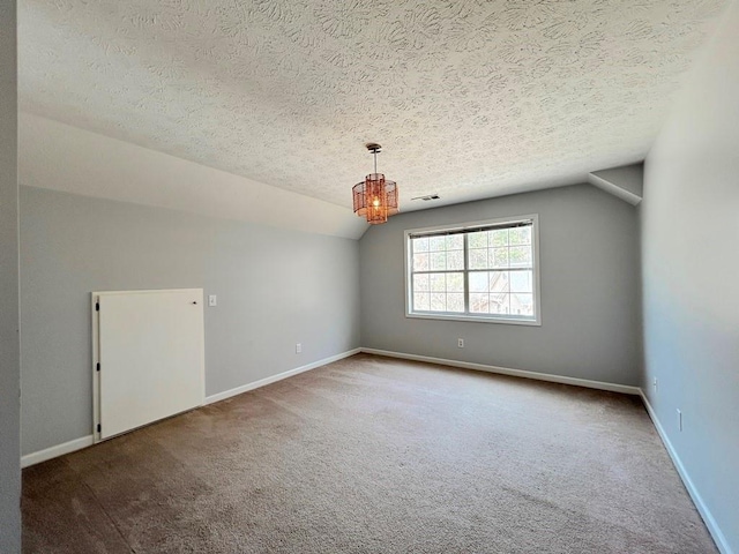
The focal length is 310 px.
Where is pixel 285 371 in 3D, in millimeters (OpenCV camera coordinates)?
(-1185, 1332, 4410)

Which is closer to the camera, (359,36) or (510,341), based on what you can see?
(359,36)

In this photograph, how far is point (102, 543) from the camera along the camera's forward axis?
165 centimetres

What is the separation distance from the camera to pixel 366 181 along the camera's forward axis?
2.56 metres

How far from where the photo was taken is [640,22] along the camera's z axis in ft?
4.64

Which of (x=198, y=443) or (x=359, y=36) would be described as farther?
(x=198, y=443)

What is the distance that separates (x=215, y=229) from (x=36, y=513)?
105 inches

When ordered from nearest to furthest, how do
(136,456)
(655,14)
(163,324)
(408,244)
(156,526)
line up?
1. (655,14)
2. (156,526)
3. (136,456)
4. (163,324)
5. (408,244)

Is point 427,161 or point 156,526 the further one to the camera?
point 427,161

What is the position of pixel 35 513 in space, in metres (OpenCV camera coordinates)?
(-2.00, 1.41, 1.87)

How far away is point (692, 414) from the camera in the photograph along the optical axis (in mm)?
1935

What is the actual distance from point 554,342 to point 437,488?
9.20 feet

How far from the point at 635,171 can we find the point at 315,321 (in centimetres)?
437

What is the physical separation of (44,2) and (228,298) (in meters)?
2.88

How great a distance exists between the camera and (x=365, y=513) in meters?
1.83

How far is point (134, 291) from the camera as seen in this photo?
9.75 ft

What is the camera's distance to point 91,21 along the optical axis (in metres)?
1.35

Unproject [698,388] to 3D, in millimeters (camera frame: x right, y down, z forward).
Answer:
(1937, 657, 1838)

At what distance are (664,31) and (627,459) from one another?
2.72 meters

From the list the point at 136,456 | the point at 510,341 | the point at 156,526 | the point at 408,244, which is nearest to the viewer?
the point at 156,526

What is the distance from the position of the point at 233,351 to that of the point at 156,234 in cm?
156

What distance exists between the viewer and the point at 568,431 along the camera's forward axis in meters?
2.76

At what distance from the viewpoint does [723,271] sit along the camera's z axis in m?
1.50
